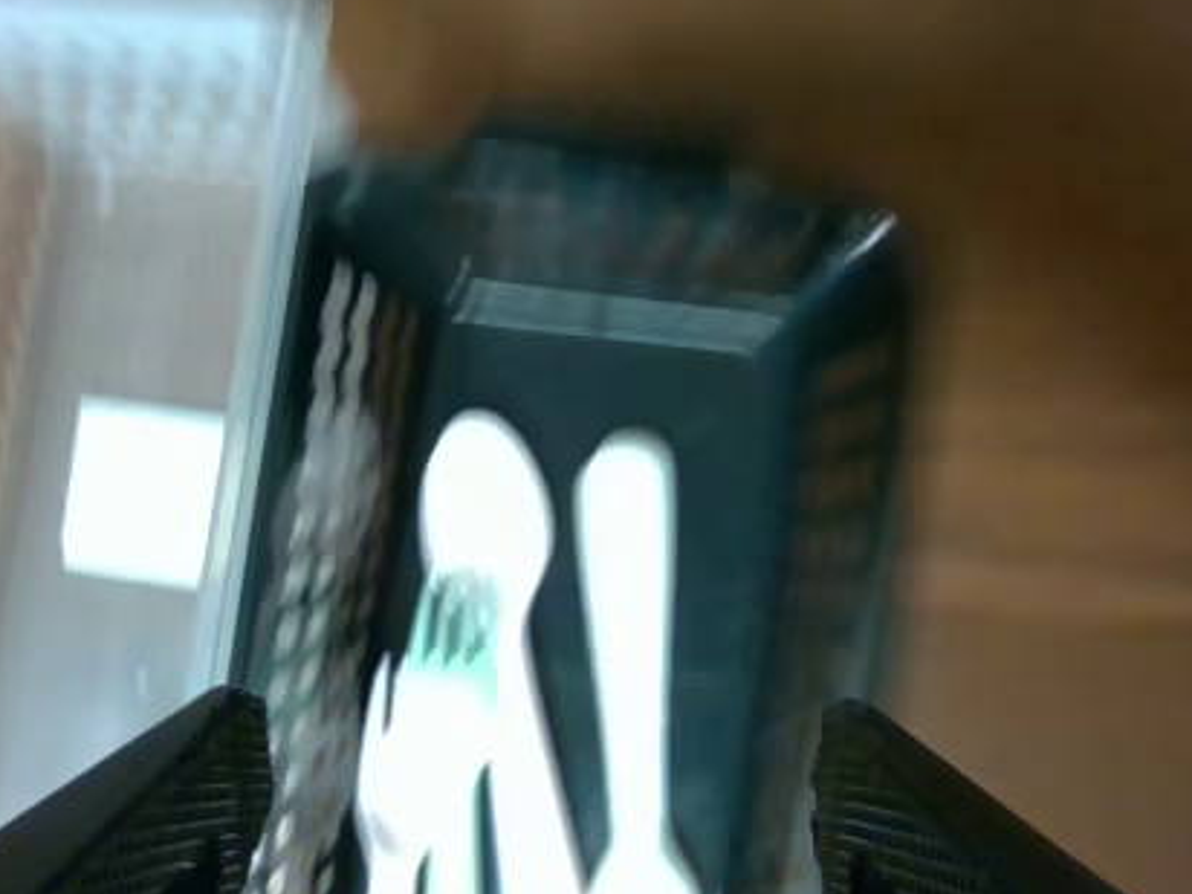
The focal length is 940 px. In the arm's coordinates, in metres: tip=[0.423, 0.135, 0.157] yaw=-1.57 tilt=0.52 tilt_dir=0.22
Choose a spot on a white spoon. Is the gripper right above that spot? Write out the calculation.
White spoon: pixel (637, 513)
Where the gripper would land: (613, 601)
Offset right in the picture ~ 0.006 m
Offset up in the picture ~ 0.024 m
Picture right, in the arm's axes = (cos(yaw), sin(yaw)) = (cos(-1.57), sin(-1.57)) = (0.001, -1.000)
Picture up, in the arm's axes = (-sin(yaw), cos(yaw)) = (1.000, 0.001)
Move = offset right * picture right + offset up * picture up = 0.006 * (0.001, -1.000) + 0.024 * (1.000, 0.001) = (0.024, -0.006) m
Target = tip + move = (0.423, 0.135) + (0.024, -0.006) = (0.447, 0.129) m
Distance to move = sqrt(0.024**2 + (-0.006)**2) = 0.025 m
Lined up (within 0.02 m)? 0.025 >= 0.02, so no
